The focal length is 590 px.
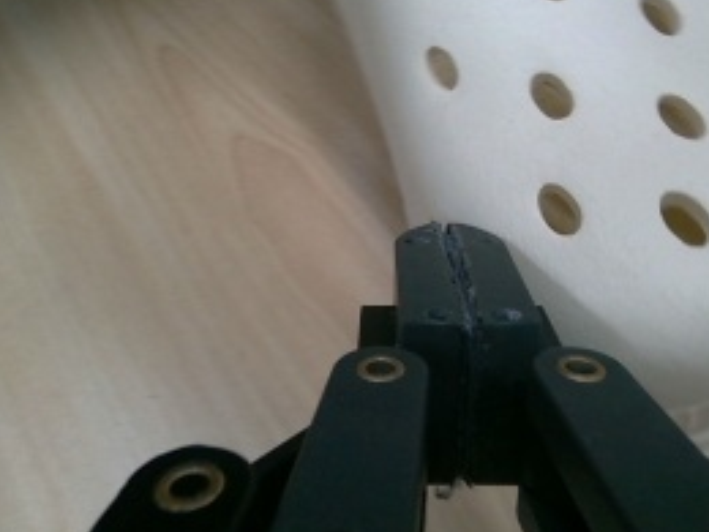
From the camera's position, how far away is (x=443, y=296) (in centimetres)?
8.5

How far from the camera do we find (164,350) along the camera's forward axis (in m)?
0.176

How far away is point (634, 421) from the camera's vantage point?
0.200 feet

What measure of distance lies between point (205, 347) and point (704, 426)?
12.6cm

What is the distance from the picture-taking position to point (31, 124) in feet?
0.754

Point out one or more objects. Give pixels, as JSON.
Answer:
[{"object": "clog", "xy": [639, 121]}]

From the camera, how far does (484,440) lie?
79mm

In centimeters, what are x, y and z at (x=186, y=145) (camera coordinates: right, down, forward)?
(-5.7, -4.1, 20.5)

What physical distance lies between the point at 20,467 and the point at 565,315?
0.517 ft

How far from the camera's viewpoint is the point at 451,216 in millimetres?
118

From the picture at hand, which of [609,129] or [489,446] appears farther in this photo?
[609,129]

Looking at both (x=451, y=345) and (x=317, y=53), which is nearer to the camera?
(x=451, y=345)

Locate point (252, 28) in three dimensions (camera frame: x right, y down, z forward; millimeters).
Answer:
(-38, -88, 219)

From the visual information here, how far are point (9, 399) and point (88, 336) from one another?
29 millimetres

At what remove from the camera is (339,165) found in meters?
0.185

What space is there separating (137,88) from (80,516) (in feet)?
0.474

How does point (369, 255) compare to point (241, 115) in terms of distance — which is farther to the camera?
point (241, 115)

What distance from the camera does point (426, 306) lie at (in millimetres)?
82
